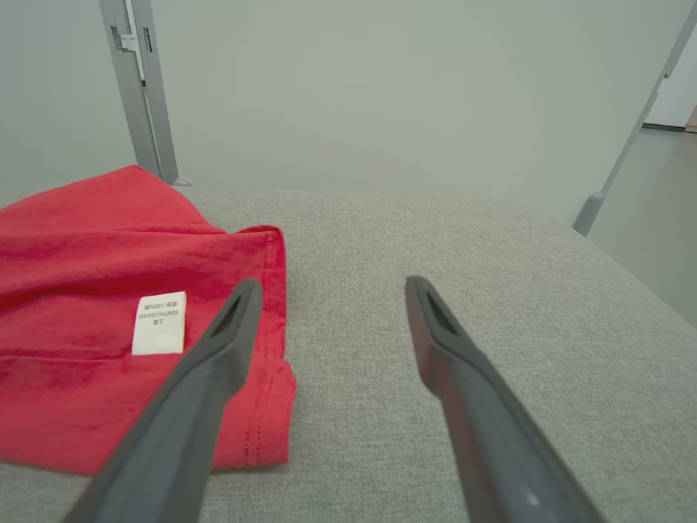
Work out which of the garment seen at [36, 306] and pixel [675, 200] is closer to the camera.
The garment seen at [36, 306] is in front.
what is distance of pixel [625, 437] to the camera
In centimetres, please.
About 20.2 cm from the camera.
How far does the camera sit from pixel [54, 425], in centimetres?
Approximately 14.5 cm.
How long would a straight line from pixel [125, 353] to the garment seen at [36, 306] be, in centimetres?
Best guess: 5.8 cm.
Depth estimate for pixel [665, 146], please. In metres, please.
Maybe 3.037 m.
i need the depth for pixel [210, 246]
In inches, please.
8.4 in from the camera.
